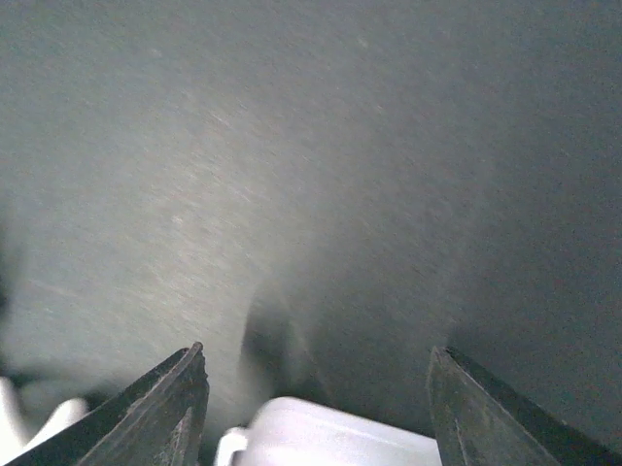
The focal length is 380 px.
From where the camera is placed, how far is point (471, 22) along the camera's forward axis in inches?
4.02

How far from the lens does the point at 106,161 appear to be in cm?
11.6

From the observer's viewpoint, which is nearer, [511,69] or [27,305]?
[511,69]

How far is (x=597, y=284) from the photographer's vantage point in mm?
101

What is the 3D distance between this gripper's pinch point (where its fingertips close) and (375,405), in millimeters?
28

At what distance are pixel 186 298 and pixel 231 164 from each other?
43 mm

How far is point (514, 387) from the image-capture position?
0.105 metres

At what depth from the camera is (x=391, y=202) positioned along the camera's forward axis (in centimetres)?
10.7

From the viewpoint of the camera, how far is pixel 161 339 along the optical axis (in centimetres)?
11.7

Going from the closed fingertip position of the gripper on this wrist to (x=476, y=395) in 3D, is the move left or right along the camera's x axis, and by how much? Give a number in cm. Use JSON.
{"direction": "right", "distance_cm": 2.8}

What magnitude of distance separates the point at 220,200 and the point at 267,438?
7.3 centimetres

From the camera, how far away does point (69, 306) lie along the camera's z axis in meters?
0.120

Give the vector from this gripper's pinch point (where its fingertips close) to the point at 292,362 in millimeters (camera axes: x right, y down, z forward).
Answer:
(-7, 5, 17)

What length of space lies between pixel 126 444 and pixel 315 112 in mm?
89

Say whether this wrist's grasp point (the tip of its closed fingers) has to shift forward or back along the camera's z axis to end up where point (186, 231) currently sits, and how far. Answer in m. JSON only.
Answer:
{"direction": "forward", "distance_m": 0.019}

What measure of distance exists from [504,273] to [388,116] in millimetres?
54

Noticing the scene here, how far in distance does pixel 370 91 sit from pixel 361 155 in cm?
1.8

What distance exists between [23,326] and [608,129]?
0.183 metres

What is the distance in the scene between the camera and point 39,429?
123 mm

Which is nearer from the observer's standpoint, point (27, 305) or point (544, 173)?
point (544, 173)

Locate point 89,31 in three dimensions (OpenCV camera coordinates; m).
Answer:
(-0.067, -0.062, 0.115)

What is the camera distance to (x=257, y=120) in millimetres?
110

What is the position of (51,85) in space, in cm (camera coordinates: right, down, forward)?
(-8.0, -4.6, 11.7)

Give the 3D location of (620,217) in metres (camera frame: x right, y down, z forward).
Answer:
(0.083, -0.004, 0.100)
